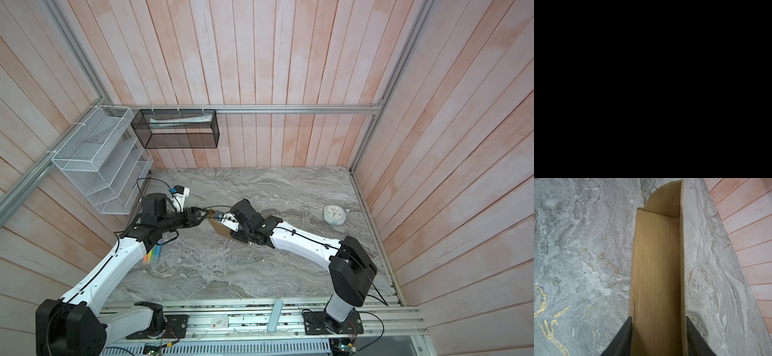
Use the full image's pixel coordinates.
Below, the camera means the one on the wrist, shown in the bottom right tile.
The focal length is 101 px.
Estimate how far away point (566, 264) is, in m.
0.20
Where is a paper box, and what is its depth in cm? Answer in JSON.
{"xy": [657, 285], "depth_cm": 9.4}
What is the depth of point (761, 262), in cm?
38.4
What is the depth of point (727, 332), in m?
0.33
